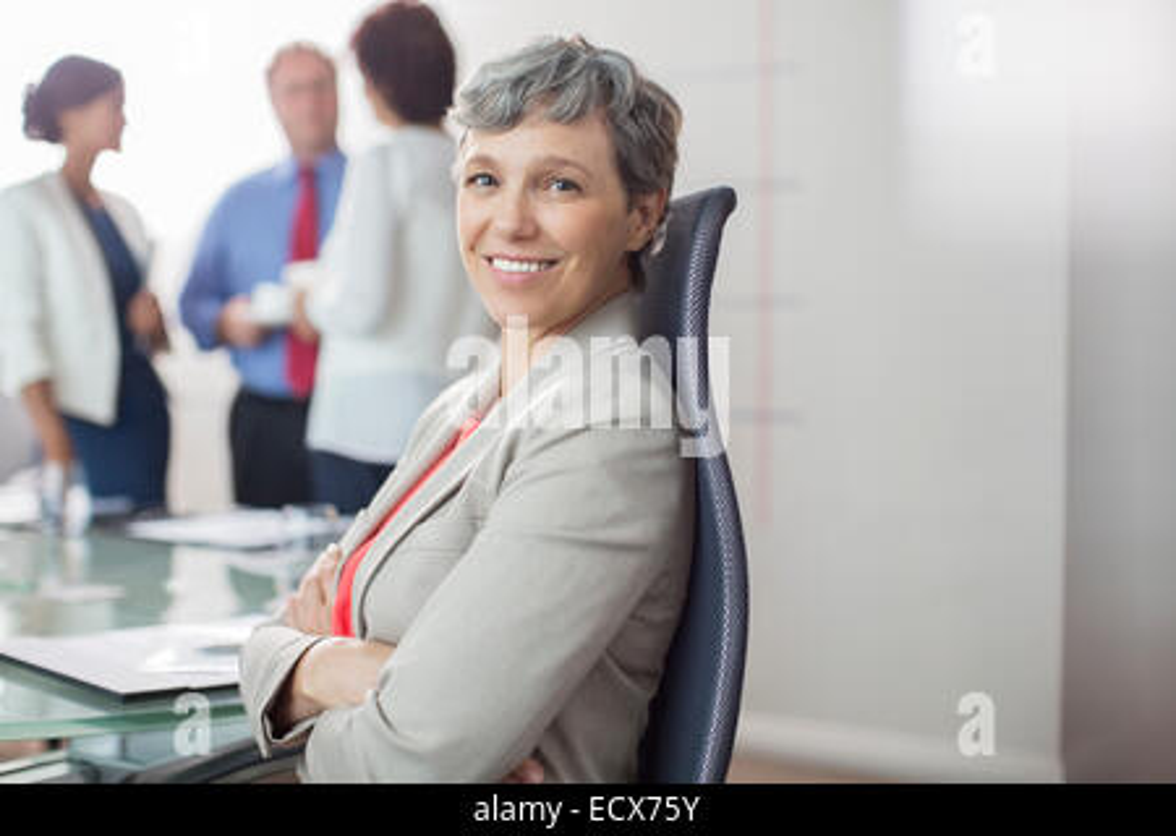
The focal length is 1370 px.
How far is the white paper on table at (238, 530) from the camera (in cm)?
215.0
